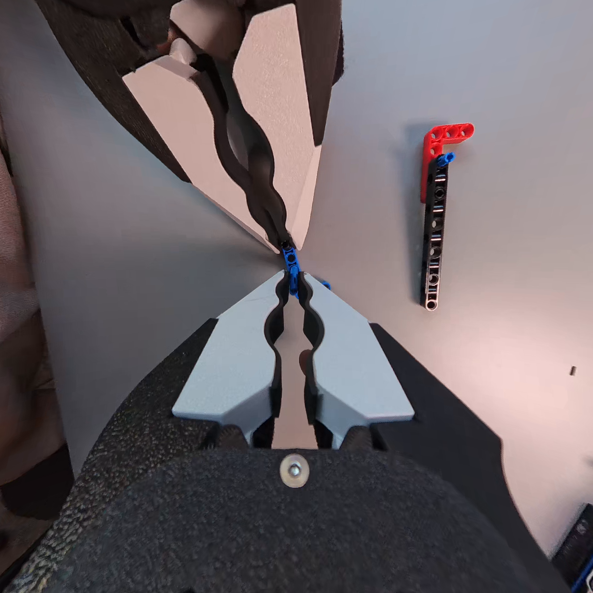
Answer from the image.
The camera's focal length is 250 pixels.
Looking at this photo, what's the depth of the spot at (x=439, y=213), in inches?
5.6 inches.
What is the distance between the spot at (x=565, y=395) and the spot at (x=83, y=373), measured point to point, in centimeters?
34.0 centimeters.
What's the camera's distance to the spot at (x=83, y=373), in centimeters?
19.4 centimeters.
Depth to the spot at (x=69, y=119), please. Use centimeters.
16.8 centimeters.
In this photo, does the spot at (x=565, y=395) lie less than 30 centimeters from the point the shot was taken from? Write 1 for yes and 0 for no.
1
